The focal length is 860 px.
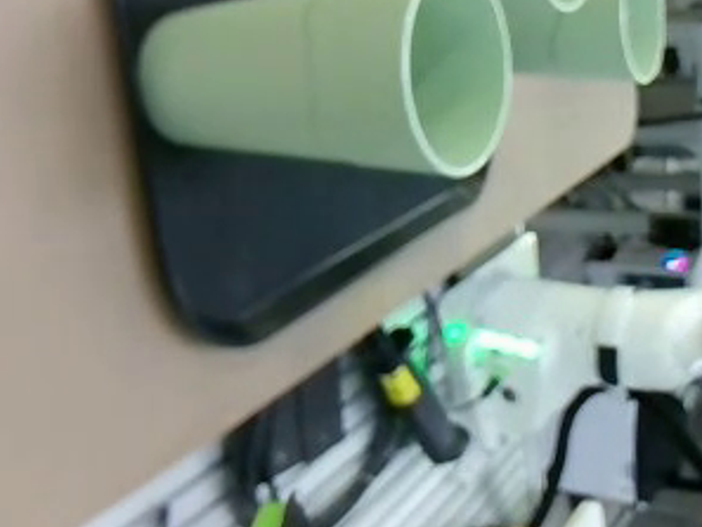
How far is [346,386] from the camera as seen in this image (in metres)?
0.815

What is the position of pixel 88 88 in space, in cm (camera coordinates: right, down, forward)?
(-12.2, -7.7, 38.0)

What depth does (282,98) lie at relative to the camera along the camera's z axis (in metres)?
0.341

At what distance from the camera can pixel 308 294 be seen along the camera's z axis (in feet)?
1.678

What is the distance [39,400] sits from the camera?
373 mm

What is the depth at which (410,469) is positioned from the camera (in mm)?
921

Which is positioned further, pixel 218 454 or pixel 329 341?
pixel 218 454

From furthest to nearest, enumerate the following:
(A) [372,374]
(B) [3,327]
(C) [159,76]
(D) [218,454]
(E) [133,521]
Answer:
(A) [372,374] → (D) [218,454] → (E) [133,521] → (C) [159,76] → (B) [3,327]

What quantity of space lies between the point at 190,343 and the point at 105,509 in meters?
0.098

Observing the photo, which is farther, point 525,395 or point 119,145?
point 525,395

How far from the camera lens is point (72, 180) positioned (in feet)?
1.239

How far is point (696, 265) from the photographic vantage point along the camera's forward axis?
2.615m

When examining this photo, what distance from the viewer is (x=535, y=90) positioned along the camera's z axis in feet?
2.447

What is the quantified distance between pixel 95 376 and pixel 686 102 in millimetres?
2062

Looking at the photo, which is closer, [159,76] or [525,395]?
[159,76]

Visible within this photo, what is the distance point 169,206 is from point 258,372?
11.9cm

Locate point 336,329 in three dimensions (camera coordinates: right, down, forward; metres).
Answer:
(-0.010, 0.042, 0.546)

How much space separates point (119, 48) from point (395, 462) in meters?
0.617

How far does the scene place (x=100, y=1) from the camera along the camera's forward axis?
377 millimetres

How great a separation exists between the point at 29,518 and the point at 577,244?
2.817 metres

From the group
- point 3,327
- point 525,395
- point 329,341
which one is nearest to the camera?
point 3,327

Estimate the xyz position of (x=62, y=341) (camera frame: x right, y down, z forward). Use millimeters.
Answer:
(-133, 37, 383)

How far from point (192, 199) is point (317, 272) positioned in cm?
11.3
